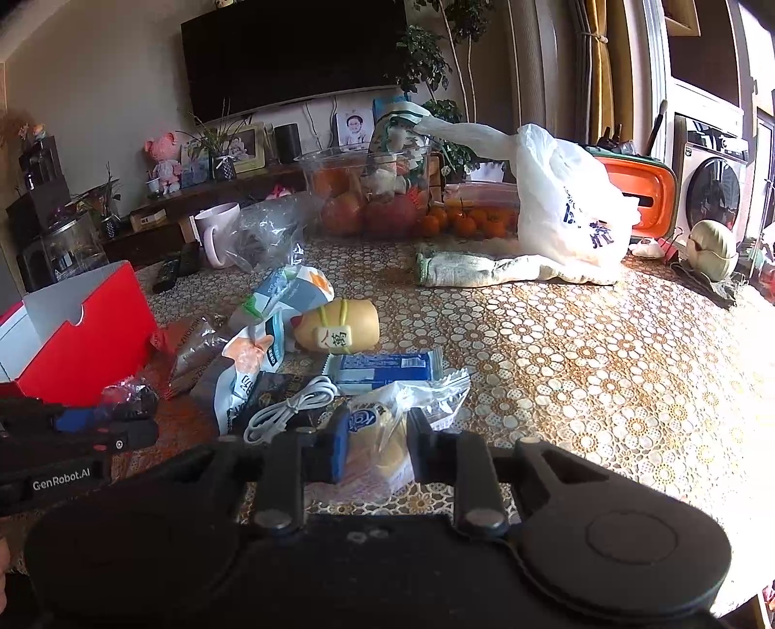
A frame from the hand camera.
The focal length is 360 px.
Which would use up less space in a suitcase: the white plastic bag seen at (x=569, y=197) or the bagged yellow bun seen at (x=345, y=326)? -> the bagged yellow bun
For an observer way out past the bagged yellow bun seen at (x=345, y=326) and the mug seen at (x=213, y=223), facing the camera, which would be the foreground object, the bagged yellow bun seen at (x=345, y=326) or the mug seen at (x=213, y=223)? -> the mug
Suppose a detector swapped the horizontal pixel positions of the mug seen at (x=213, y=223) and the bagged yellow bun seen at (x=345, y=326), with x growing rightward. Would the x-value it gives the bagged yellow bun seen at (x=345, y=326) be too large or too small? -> too small
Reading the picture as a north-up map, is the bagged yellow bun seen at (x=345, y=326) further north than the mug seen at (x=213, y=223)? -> no
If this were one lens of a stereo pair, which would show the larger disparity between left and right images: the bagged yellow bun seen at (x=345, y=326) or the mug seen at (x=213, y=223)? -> the bagged yellow bun
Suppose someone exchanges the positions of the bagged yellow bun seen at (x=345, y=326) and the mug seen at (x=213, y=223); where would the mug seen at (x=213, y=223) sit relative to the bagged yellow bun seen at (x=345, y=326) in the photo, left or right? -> right
